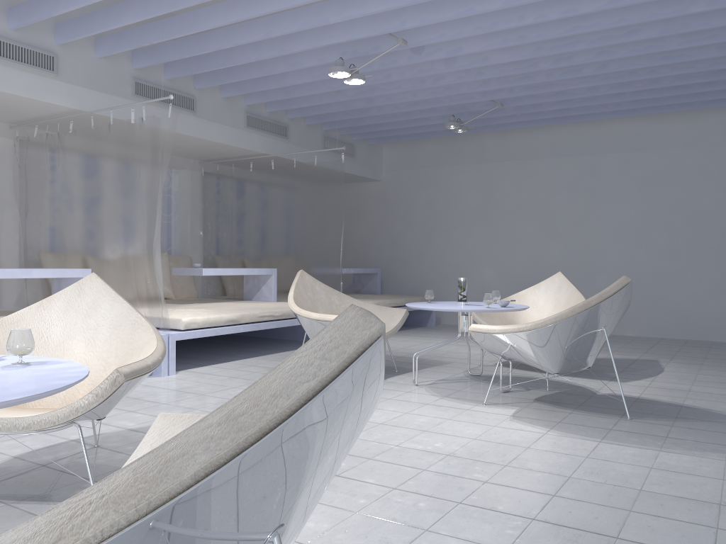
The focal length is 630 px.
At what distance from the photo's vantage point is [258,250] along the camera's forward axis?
22.6 feet

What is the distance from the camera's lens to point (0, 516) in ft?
6.51

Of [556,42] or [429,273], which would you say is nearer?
[556,42]

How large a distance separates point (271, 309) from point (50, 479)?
327cm

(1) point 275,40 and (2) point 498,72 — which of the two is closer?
(1) point 275,40

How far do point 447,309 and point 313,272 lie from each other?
287 cm

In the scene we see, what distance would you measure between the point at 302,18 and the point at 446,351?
10.3ft

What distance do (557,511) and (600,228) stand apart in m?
5.98

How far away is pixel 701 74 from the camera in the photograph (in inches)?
220

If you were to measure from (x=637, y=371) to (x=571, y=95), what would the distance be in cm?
284

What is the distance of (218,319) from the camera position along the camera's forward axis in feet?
16.0

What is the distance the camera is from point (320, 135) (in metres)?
7.72

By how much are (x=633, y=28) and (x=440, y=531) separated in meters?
4.09

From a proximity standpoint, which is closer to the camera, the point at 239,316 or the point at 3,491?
the point at 3,491

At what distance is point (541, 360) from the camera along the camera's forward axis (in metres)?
3.40

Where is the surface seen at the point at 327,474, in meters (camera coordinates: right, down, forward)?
(-0.05, 0.27, 0.84)

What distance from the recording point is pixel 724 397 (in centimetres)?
388

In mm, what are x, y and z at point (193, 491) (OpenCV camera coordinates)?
(-158, 205, 588)

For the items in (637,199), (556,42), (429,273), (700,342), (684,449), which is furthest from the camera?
(429,273)

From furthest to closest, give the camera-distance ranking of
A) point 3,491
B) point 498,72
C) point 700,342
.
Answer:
point 700,342, point 498,72, point 3,491

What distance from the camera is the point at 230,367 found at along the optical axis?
481cm

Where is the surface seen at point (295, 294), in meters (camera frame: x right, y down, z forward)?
(-0.49, 0.16, 4.53)

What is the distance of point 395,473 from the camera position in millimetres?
2420
